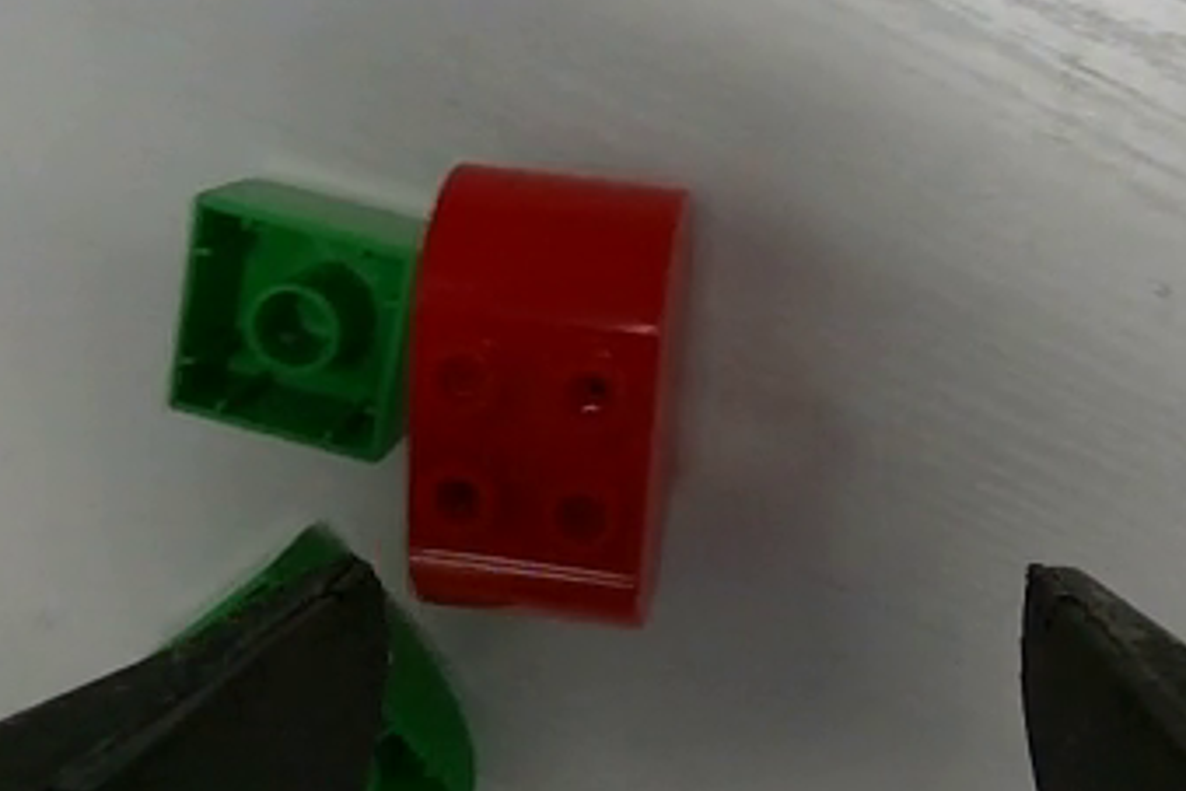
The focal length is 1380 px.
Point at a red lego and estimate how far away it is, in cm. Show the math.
Position in the image: (551, 278)
Opposite edges: (520, 608), (563, 176)
Size in pixels = sqrt((563 - 520)^2 + (608 - 176)^2) = 434 px
Actual size ≈ 5.7 cm
Depth = focal length * actual size / size in pixels = 1380 * 5.7 / 434 = 18.1 cm
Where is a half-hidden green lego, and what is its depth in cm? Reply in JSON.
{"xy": [302, 278], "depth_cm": 19.2}
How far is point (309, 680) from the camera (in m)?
0.125
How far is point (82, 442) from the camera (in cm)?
22.2
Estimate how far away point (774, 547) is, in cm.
22.0
